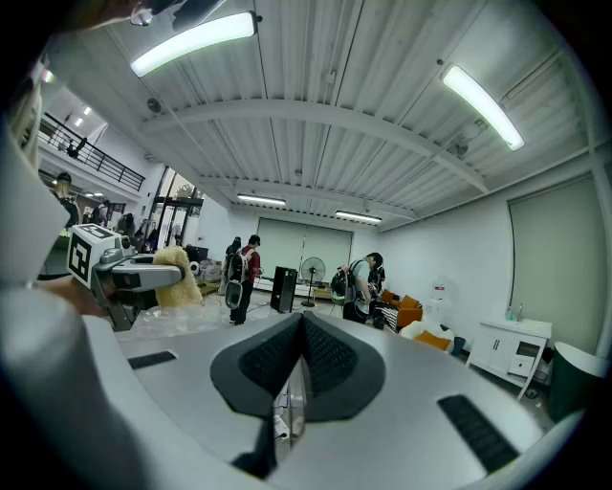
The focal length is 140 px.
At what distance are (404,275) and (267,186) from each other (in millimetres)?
4193

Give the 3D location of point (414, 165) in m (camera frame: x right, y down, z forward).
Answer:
(1.603, -1.154, 1.723)

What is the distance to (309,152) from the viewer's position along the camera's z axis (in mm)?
1978

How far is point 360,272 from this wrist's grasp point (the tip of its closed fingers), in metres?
1.62

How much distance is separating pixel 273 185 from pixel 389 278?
4239 millimetres

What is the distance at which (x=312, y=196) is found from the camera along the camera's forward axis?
310.4cm

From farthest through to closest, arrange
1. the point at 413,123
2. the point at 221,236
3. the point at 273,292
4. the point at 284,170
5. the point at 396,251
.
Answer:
the point at 221,236, the point at 396,251, the point at 273,292, the point at 284,170, the point at 413,123

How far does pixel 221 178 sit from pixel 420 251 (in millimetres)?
5187

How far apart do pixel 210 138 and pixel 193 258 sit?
3555mm

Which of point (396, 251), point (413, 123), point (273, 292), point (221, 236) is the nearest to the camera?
point (413, 123)

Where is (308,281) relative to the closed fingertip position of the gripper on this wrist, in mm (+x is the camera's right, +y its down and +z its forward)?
(35, 1274, 4607)

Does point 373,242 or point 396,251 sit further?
point 373,242

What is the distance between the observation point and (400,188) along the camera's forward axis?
2.41 m

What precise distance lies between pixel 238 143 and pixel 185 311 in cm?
308.1

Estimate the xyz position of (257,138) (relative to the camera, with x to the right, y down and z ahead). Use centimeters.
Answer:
(-71.7, -149.4, 175.8)

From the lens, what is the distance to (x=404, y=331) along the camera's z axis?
2041 mm

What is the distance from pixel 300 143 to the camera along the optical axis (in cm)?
181.2

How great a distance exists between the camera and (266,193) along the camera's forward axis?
147.91 inches

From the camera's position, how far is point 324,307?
404.8 cm

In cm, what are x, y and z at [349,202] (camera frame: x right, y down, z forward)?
(94.3, -89.2, 311.7)

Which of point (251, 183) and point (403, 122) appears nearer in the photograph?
point (403, 122)

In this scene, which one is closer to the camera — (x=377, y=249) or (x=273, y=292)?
(x=273, y=292)

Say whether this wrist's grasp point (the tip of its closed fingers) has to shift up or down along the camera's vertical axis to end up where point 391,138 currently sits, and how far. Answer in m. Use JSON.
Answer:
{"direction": "up", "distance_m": 1.164}

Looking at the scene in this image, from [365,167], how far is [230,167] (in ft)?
8.46

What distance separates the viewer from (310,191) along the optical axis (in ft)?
10.10

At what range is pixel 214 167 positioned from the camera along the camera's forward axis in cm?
258.8

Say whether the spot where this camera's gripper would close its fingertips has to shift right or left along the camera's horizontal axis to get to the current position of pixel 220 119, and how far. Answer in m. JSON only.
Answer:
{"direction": "left", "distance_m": 1.115}
